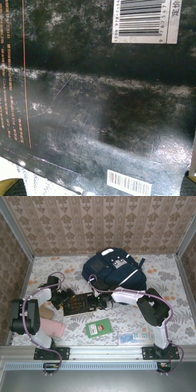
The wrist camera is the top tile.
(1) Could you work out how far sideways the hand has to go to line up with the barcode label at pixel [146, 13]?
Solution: right: 1.8 cm
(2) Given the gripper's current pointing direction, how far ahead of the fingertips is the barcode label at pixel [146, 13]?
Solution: 2.5 cm
